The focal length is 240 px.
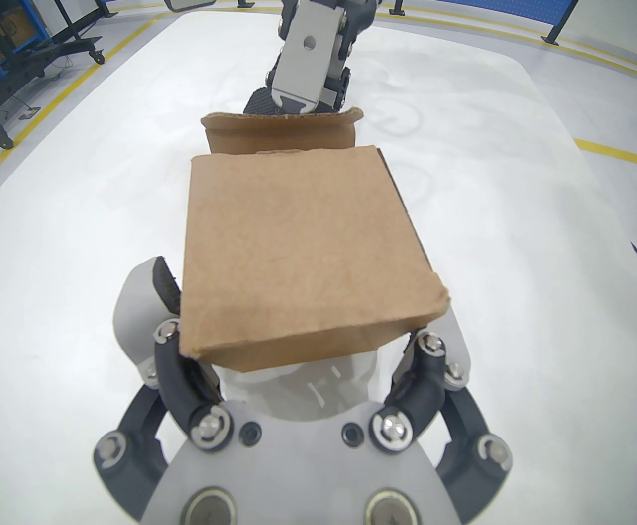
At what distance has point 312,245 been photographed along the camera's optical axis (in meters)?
0.081

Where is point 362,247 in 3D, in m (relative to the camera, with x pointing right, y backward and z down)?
(0.020, -0.082, -0.006)

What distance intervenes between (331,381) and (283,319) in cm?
8.4

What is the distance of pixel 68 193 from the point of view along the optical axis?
191mm

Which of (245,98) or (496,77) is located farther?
(496,77)

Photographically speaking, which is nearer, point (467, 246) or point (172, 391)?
point (172, 391)

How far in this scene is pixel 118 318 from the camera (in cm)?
8.3

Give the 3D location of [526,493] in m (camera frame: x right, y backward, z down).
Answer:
(0.117, -0.108, 0.120)

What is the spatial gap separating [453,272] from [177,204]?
0.714 feet

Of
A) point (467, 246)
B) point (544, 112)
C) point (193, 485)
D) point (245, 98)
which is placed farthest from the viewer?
point (544, 112)

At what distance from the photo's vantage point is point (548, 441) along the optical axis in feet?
0.394

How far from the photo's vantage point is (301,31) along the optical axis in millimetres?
97

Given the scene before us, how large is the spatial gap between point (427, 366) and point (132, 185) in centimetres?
24.5

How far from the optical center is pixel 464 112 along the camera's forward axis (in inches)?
10.63

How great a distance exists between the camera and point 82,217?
0.180 metres

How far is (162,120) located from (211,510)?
0.310 metres

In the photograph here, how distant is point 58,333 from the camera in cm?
13.7

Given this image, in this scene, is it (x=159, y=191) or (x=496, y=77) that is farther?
(x=496, y=77)

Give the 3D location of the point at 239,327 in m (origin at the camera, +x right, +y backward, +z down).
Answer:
(-0.019, -0.069, 0.017)

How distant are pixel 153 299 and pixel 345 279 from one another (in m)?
0.069

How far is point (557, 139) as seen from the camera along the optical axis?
0.859 ft

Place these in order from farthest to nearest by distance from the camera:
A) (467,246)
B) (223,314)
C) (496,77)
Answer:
(496,77) > (467,246) > (223,314)

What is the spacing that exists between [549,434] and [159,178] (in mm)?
328
